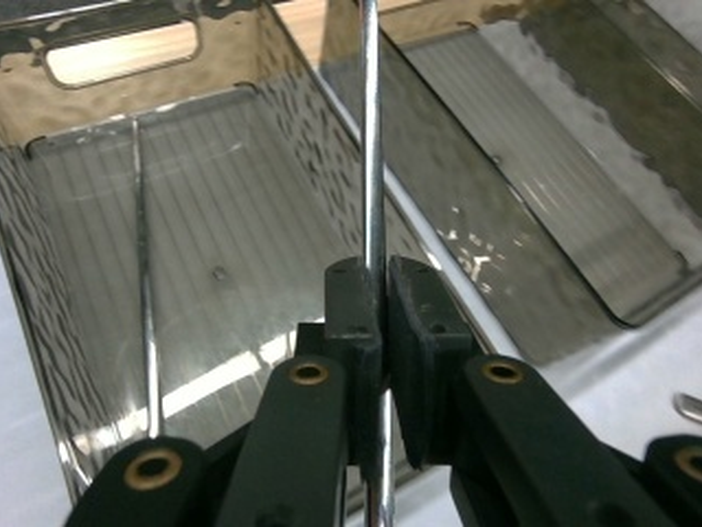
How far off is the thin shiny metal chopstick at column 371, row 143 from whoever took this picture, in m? 0.094 metres
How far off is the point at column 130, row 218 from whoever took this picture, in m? 0.268 metres
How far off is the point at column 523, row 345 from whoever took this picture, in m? 0.267 metres
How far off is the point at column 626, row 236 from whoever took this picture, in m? 0.325 metres
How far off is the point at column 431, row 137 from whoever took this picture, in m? 0.264 metres
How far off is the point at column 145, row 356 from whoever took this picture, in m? 0.236 metres
